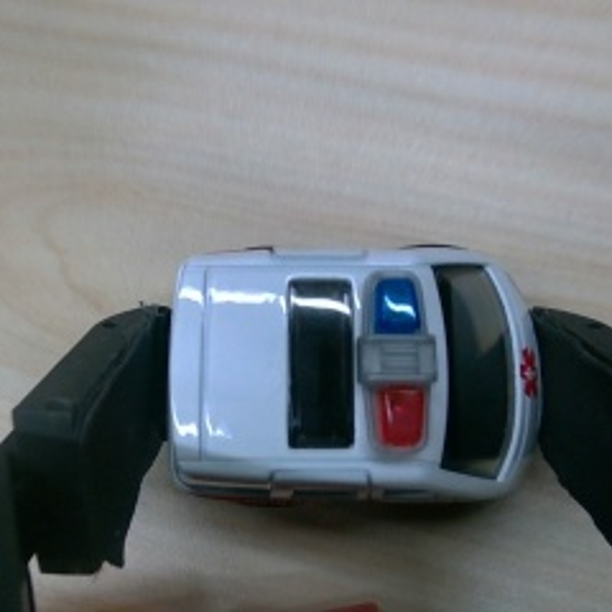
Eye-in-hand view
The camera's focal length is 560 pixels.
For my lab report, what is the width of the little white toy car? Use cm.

3.1 centimeters

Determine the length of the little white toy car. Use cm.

4.8 centimeters

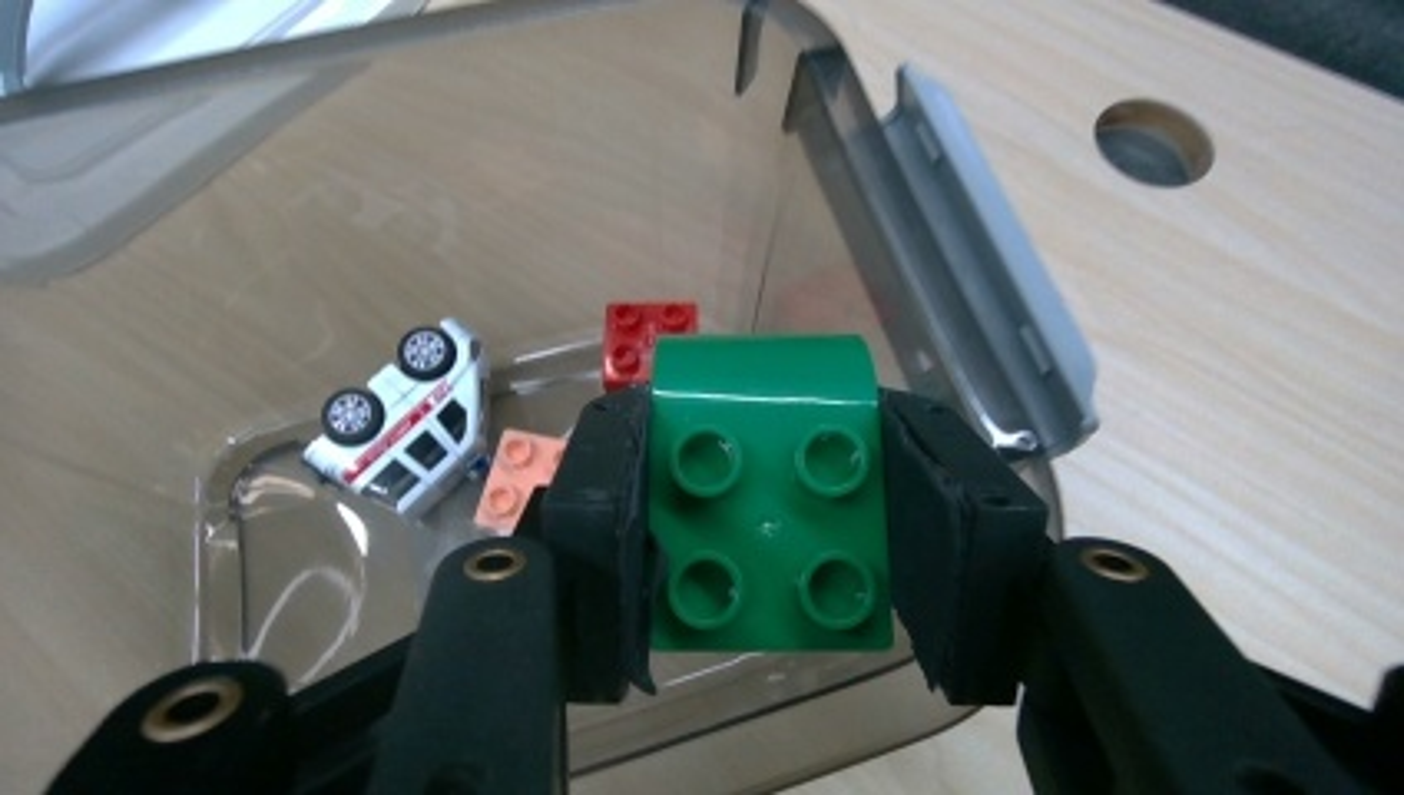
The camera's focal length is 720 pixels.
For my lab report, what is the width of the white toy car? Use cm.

5.3 centimeters

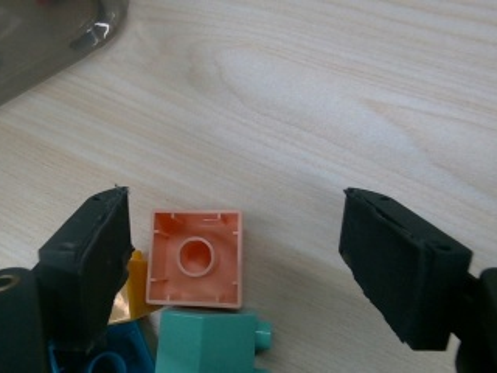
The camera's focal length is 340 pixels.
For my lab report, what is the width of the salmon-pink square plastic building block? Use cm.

3.1 centimeters

